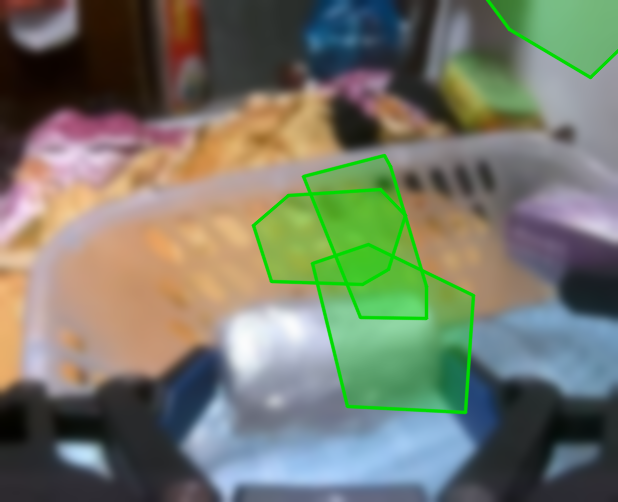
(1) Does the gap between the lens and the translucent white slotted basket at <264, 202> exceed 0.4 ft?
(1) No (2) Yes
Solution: 2
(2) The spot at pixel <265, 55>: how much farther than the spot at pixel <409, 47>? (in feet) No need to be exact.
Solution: 3 ft.
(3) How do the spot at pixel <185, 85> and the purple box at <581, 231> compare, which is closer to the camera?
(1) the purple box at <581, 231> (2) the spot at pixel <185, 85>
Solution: 1
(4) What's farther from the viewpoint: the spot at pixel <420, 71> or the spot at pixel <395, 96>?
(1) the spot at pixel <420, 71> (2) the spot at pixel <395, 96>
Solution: 1
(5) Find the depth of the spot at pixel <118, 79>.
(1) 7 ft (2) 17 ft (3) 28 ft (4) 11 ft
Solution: 1
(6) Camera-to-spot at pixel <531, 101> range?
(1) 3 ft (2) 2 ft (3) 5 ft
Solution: 1
